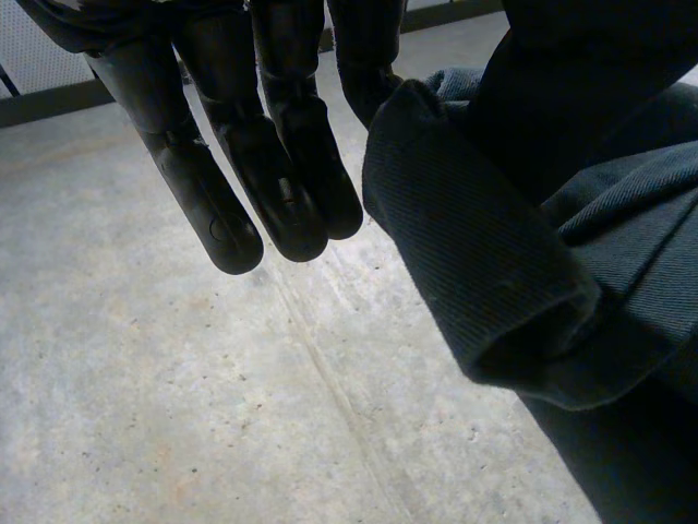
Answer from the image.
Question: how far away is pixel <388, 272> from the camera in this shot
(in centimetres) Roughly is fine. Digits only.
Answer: 95

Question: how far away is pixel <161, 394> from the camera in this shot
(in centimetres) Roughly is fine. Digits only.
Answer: 77

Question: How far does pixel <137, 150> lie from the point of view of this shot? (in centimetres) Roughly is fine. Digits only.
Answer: 109

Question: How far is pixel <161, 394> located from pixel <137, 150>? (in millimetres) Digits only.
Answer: 655

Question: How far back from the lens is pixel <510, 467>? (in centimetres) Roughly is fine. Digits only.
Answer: 74

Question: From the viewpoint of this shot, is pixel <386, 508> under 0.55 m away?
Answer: No.

